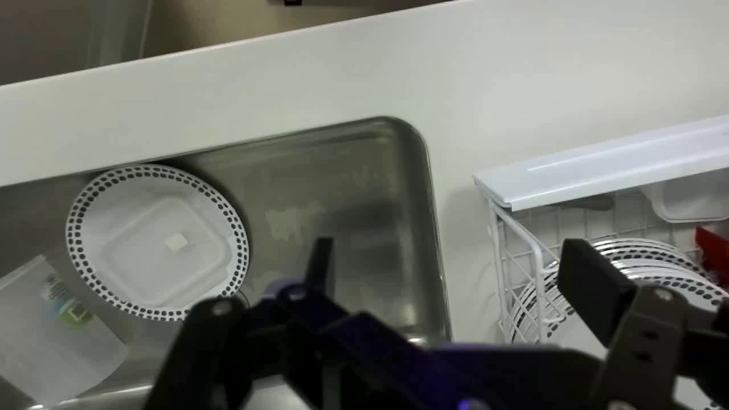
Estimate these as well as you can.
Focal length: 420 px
Question: From where this photo was taken, how far away is point (401, 185)? (Unit: m) Answer in a sentence.
Answer: It's about 0.617 metres away.

Question: From where this photo was taken, how far away is point (409, 160)? (Unit: m) Answer in a sentence.
Answer: It's about 0.574 metres away.

Question: From where this photo was taken, how far away is point (154, 65)? (Unit: m) Answer in a sentence.
Answer: It's about 0.455 metres away.

Question: From where this photo was taken, how far away is the rectangular stainless-steel sink at (352, 171)? (Unit: m) Answer in a sentence.
Answer: It's about 0.613 metres away.

